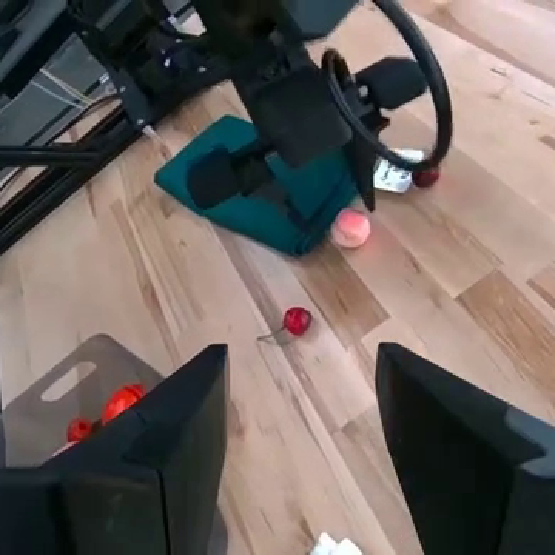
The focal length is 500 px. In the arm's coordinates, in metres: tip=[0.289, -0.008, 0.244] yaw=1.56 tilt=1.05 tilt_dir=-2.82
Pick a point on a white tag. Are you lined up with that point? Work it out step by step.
White tag: at (384, 182)
Going straight down, the gripper lands at: (496, 523)
Error right in the image ≈ -0.024 m
Error up in the image ≈ 0.277 m
Image right, in the arm's axes = (cos(yaw), sin(yaw)) = (cos(1.56), sin(1.56)) = (0.011, 1.000)
Image up, in the arm's axes = (-sin(yaw), cos(yaw)) = (-1.000, 0.011)
Move = error right · image right + error up · image up = -0.024 · (0.011, 1.000) + 0.277 · (-1.000, 0.011) = (-0.277, -0.021) m
New position = tip + move = (0.289, -0.008) + (-0.277, -0.021) = (0.012, -0.029) m
Length of the move = √((-0.277)² + (-0.021)²) = 0.278 m
Lined up (within 0.02 m)? 0.278 ≥ 0.02, so no
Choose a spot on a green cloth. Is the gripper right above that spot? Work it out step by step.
Green cloth: at (319, 185)
Going straight down, the gripper lands at: (496, 523)
Error right in the image ≈ -0.081 m
Error up in the image ≈ 0.292 m
Image right, in the arm's axes = (cos(yaw), sin(yaw)) = (cos(1.56), sin(1.56)) = (0.011, 1.000)
Image up, in the arm's axes = (-sin(yaw), cos(yaw)) = (-1.000, 0.011)
Move = error right · image right + error up · image up = -0.081 · (0.011, 1.000) + 0.292 · (-1.000, 0.011) = (-0.293, -0.078) m
New position = tip + move = (0.289, -0.008) + (-0.293, -0.078) = (-0.004, -0.086) m
Length of the move = √((-0.293)² + (-0.078)²) = 0.303 m
Lined up (within 0.02 m)? 0.303 ≥ 0.02, so no
